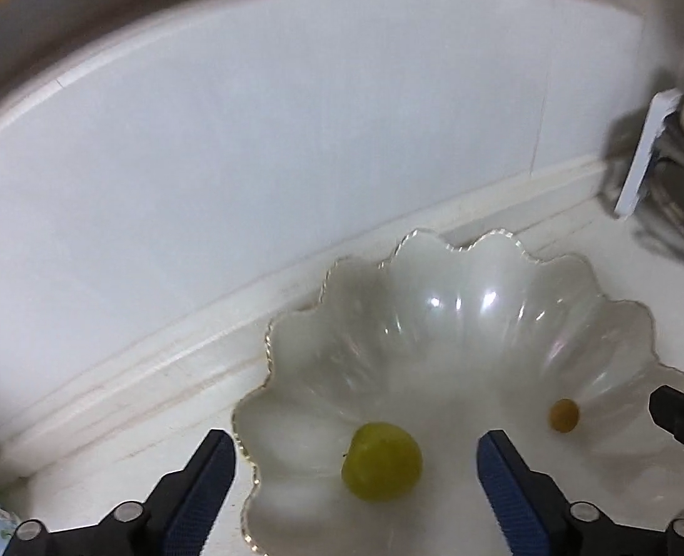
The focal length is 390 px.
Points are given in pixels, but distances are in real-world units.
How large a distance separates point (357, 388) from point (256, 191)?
148mm

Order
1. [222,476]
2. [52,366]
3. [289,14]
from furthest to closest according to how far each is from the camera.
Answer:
[52,366]
[289,14]
[222,476]

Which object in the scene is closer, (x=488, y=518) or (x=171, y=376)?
(x=488, y=518)

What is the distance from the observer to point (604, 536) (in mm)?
52

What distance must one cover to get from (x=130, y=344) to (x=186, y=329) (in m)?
0.05

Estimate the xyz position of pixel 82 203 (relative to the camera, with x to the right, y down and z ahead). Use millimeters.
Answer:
(-144, -47, 178)

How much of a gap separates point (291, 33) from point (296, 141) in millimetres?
68

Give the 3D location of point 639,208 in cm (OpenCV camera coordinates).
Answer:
(38.5, -10.8, 38.8)

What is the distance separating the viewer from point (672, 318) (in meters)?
0.27

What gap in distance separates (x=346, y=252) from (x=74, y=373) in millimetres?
235

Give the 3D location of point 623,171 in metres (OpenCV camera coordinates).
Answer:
(0.371, -0.159, 0.403)

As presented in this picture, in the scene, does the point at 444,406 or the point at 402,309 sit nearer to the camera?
the point at 444,406

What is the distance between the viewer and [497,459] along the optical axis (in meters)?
0.09

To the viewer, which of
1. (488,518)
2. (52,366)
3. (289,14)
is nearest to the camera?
(289,14)

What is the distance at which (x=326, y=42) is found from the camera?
189 millimetres

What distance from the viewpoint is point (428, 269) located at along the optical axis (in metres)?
0.27

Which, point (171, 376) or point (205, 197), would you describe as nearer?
point (205, 197)

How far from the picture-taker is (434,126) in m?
0.26

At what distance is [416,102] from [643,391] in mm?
250

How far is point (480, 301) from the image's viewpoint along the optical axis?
273 millimetres

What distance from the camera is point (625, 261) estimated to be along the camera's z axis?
13.03 inches

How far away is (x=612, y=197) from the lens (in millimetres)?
406

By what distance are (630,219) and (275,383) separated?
44.9 centimetres
